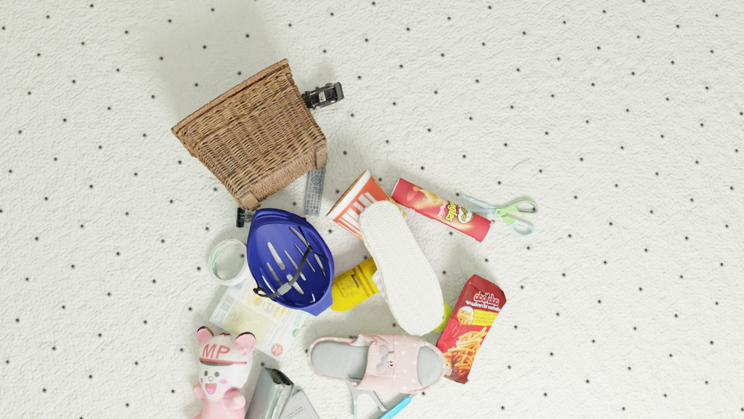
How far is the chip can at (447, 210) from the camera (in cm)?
109.7
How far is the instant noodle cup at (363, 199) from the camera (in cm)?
106.2
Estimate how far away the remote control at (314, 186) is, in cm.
111.0
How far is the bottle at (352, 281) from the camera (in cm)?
106.9
